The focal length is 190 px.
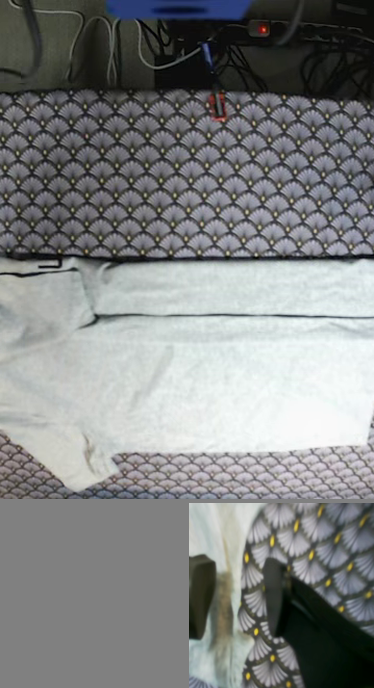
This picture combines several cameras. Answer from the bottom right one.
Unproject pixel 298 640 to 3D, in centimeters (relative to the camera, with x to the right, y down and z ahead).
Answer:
(0.7, 2.0, 8.7)

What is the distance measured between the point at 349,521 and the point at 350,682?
0.173 metres

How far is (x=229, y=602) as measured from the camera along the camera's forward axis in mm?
163

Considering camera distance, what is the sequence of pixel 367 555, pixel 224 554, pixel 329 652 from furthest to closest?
pixel 367 555 > pixel 224 554 > pixel 329 652

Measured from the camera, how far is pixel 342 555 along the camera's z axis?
20.1 cm

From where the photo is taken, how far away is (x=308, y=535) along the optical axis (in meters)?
0.188

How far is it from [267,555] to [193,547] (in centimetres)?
6.7

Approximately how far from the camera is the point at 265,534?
17.2 cm

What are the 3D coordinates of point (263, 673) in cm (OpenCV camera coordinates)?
(-1.7, 7.3, 18.2)

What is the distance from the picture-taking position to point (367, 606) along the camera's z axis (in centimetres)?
21.3

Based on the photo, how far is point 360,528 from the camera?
20.2cm

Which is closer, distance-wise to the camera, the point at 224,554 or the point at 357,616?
the point at 224,554

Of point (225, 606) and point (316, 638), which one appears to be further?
point (225, 606)

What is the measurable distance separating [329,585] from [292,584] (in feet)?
0.368

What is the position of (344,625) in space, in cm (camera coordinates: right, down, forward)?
(2.1, 1.0, 7.3)

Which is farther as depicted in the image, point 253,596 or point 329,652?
point 253,596

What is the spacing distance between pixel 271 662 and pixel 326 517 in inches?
5.81

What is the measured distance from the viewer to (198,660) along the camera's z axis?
15.5 cm

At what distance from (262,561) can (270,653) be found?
0.086m

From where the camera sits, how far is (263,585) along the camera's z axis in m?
0.175

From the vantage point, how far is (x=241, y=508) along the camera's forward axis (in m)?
0.162

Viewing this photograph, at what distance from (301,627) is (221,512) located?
12.7 cm

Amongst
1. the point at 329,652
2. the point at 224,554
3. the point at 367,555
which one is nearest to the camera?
the point at 329,652
